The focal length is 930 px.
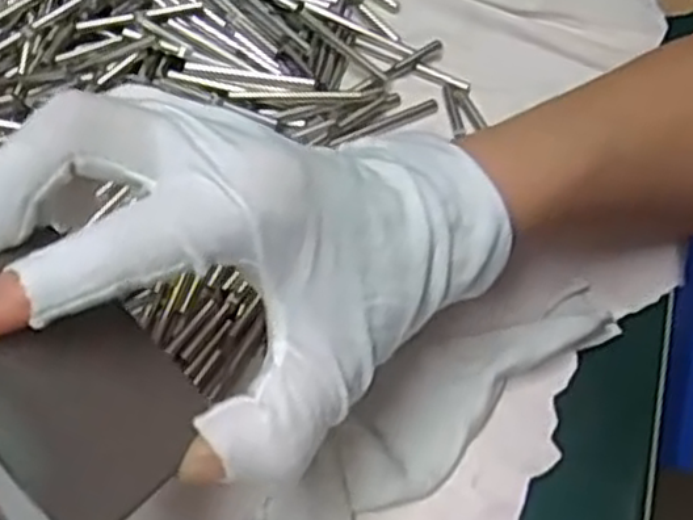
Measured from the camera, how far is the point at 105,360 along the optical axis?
0.23 meters

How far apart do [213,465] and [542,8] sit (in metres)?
0.27

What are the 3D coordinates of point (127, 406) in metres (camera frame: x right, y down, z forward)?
(-0.052, 0.034, 0.223)

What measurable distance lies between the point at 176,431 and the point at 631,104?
0.602ft

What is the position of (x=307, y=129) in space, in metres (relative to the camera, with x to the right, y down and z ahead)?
(-0.016, -0.053, 0.371)

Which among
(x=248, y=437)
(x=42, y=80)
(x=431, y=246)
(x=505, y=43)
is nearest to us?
(x=248, y=437)

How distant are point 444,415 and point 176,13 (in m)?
0.20

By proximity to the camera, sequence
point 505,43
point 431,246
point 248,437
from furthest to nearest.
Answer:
point 505,43 → point 431,246 → point 248,437

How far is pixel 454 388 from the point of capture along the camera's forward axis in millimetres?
310

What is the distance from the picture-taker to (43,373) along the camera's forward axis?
216mm

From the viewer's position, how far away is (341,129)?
0.37 metres

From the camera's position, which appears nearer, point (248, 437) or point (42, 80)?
point (248, 437)

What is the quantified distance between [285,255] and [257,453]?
0.152 feet

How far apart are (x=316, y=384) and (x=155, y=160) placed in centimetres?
6.7

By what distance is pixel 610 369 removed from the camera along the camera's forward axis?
1.064 ft

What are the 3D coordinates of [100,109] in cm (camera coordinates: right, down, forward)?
(-6.0, -3.7, 22.1)

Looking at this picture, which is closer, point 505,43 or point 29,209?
point 29,209

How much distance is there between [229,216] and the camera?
0.21m

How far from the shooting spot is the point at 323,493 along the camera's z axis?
29.3cm

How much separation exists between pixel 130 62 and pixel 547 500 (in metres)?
0.23

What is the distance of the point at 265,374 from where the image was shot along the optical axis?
231mm

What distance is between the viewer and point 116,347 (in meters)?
0.23

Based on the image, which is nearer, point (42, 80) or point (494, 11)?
point (42, 80)
